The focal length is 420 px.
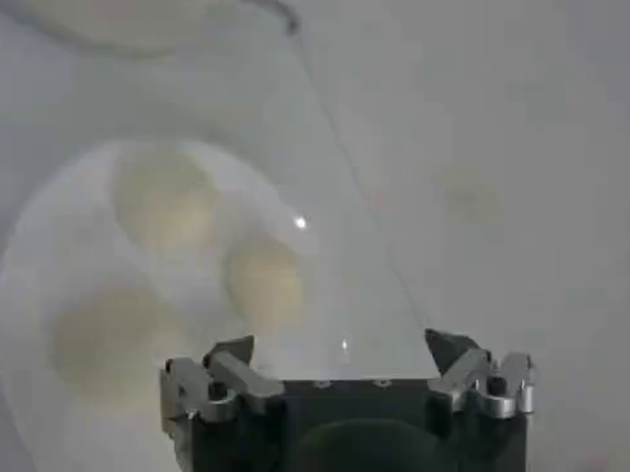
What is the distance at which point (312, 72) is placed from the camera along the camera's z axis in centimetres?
65.7

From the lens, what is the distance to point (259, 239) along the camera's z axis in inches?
18.01

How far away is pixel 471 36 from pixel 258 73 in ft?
0.958

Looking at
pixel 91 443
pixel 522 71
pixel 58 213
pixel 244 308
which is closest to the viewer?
pixel 91 443

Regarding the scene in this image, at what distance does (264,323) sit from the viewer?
40.7 cm

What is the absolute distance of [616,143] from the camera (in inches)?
18.77

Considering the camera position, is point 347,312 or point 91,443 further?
point 347,312

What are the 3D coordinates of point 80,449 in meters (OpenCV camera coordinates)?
(-0.141, 0.128, 0.249)

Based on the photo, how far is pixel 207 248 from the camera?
39.8cm

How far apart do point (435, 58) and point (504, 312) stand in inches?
14.14

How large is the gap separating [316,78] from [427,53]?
176mm

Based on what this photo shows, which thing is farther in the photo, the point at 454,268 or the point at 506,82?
the point at 454,268

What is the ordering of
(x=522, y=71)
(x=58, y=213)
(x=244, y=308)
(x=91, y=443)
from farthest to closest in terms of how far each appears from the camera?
(x=522, y=71), (x=244, y=308), (x=58, y=213), (x=91, y=443)

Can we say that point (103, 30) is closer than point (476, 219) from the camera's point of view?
Yes

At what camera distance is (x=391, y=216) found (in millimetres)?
629

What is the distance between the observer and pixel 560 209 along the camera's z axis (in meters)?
0.517

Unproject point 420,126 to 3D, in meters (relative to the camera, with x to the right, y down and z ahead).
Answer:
(0.148, -0.154, 0.587)

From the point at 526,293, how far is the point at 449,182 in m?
0.181

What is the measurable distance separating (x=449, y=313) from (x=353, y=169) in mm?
259

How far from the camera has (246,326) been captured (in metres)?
0.389

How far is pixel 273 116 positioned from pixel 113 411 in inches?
17.21

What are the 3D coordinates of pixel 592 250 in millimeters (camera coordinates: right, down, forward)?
(343, 18, 507)

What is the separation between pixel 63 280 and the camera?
28.7 cm
